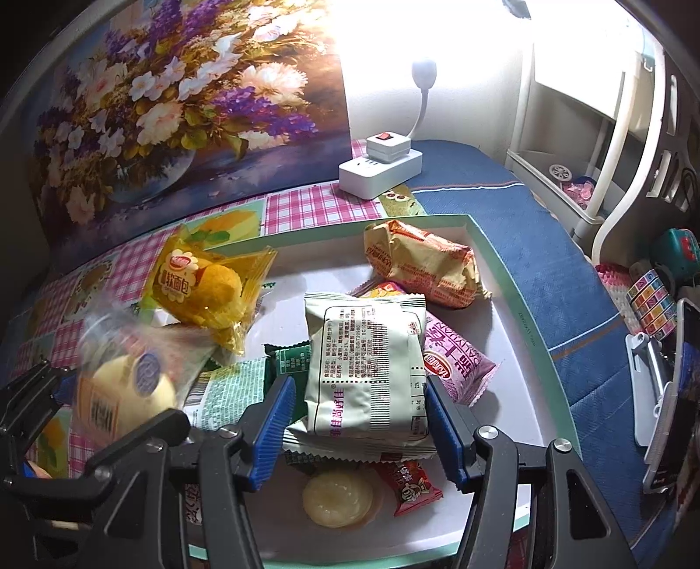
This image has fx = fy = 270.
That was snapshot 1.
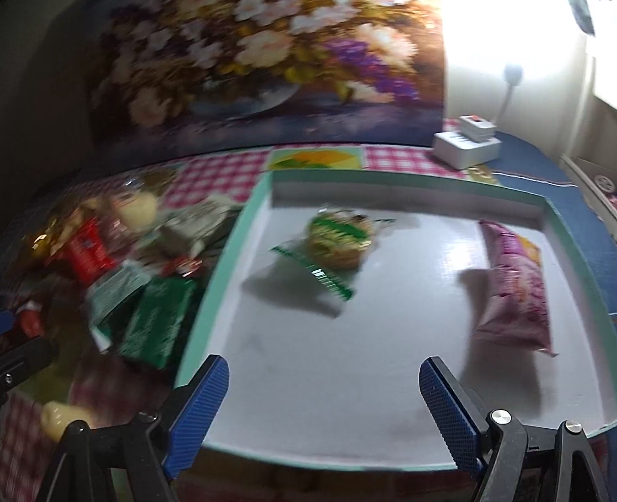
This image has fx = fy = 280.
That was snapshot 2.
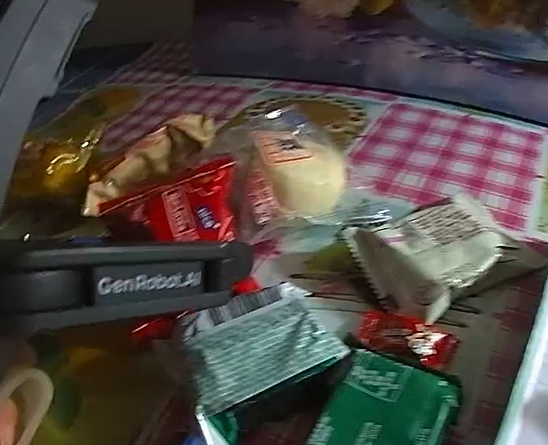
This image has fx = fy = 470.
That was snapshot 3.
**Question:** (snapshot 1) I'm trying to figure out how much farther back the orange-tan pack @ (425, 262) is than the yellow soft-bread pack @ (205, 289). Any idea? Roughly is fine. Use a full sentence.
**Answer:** The orange-tan pack @ (425, 262) is farther from the camera than the yellow soft-bread pack @ (205, 289) by 3 cm.

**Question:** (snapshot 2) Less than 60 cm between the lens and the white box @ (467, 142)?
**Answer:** yes

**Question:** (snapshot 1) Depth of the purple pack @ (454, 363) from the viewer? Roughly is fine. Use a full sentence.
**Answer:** From the lens, the purple pack @ (454, 363) is about 13 cm away.

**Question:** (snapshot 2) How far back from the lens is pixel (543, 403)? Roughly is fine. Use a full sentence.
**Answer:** The camera's distance to pixel (543, 403) comes out to 11 cm.

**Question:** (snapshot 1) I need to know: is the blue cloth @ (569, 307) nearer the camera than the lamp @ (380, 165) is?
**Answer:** yes

